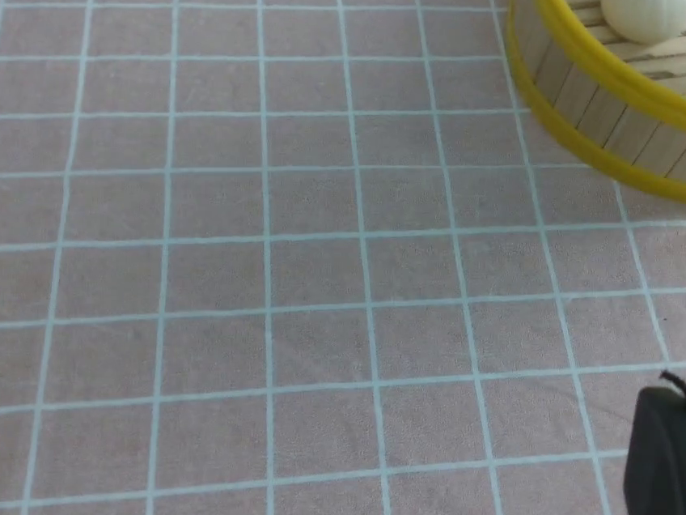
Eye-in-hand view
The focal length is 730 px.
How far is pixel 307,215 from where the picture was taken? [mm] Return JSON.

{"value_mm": 370}

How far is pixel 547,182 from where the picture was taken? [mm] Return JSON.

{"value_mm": 386}

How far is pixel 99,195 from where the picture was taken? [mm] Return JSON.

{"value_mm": 370}

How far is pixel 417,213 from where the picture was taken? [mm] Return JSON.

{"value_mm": 374}

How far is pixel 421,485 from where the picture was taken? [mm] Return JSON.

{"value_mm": 309}

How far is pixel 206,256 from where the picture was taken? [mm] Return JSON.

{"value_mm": 357}

